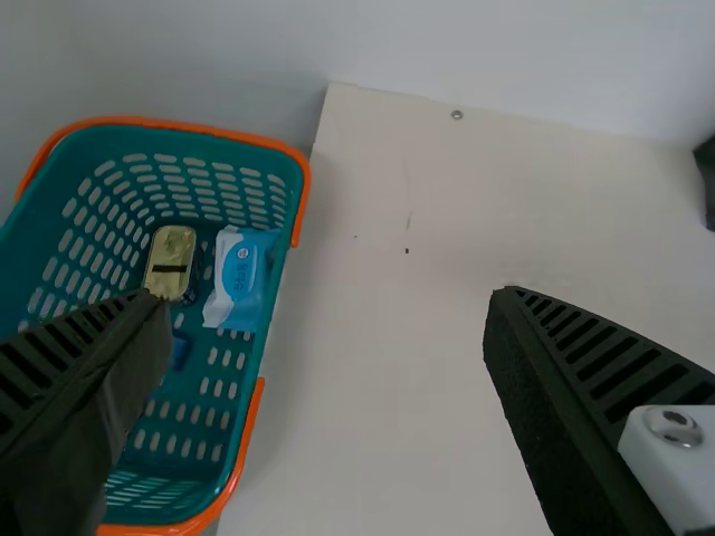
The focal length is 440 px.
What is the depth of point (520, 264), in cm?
48.4
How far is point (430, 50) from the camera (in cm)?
50.9
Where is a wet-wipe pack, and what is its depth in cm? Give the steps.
Location: (235, 304)
Edges: (230, 329), (248, 229)
Size in the image = √((248 − 230)² + (329 − 229)²) = 102 px
Physical size ≈ 13.2 cm
Depth = focal length × physical size / size in the image = 440 × 13.2 / 102 = 56.9 cm
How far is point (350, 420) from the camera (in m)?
0.407
